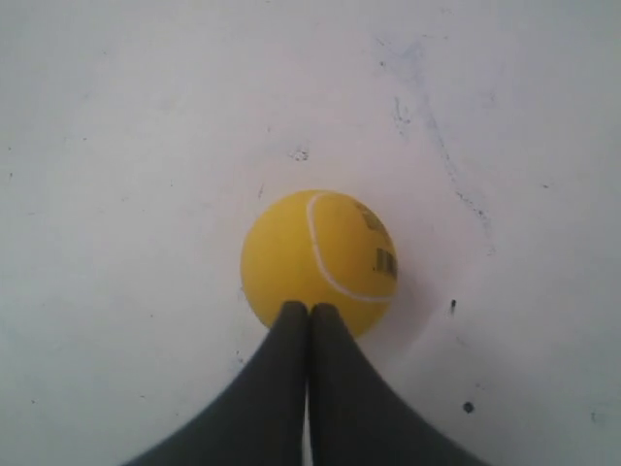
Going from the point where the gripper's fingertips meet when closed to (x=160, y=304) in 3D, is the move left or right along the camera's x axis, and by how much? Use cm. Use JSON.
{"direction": "left", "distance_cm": 6.7}

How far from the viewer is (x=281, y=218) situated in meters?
0.162

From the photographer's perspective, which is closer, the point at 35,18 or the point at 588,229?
the point at 588,229

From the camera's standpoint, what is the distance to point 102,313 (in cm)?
21.9

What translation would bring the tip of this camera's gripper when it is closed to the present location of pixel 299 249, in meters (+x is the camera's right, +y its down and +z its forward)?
(-0.003, -0.020, 0.034)

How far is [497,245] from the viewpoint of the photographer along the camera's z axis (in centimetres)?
21.2

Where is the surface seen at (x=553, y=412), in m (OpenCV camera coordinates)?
(0.103, 0.084, 0.203)

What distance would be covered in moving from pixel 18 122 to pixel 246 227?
0.395 ft

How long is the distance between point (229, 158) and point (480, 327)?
0.135m

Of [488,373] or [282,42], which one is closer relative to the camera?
[488,373]

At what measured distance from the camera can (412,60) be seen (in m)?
0.223

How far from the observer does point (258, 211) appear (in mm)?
219

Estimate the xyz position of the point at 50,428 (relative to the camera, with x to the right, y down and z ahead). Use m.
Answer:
(-0.115, 0.096, 0.215)

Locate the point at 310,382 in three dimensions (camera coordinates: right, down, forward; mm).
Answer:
(0, 34, 96)

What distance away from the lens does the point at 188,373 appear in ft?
0.702

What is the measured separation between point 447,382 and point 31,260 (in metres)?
0.195

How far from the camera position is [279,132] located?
223 mm

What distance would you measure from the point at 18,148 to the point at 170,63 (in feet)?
0.268

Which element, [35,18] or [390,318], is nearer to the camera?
[390,318]

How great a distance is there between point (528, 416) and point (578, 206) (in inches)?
3.65

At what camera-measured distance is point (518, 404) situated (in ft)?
0.670

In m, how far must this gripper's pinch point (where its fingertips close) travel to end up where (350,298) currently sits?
0.039

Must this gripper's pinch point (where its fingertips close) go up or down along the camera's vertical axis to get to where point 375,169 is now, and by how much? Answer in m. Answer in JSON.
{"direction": "up", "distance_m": 0.052}

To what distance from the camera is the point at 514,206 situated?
213 millimetres

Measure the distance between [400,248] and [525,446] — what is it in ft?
0.317
